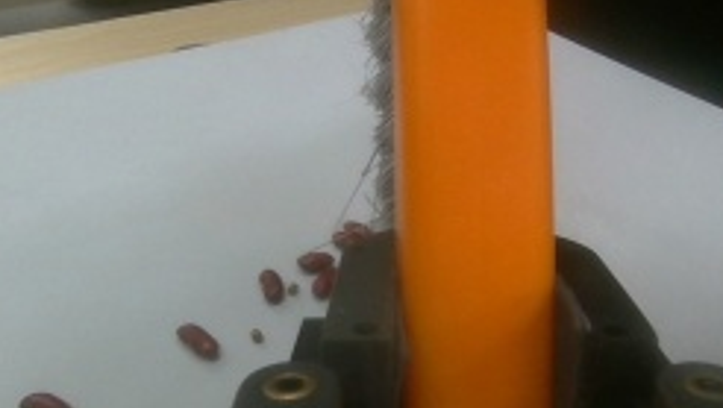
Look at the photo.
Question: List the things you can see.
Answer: An orange object with grey bristles, a dark gripper, dark red bean-like pieces, small brown bits, a white surface and a light wooden strip.

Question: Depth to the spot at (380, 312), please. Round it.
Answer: 3 in

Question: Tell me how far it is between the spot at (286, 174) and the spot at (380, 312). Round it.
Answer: 9 in

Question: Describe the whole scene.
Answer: A dark gripper holds an upright orange object with grey bristles along its left side. Several dark red, bean-like pieces and a few tiny brown bits are scattered on a white surface to its left. A strip of light wood runs along the upper left, and the upper right corner is dark.

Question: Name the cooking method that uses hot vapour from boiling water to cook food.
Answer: Steaming

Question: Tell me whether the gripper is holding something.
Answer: Yes, the gripper is holding an orange object with grey bristles.

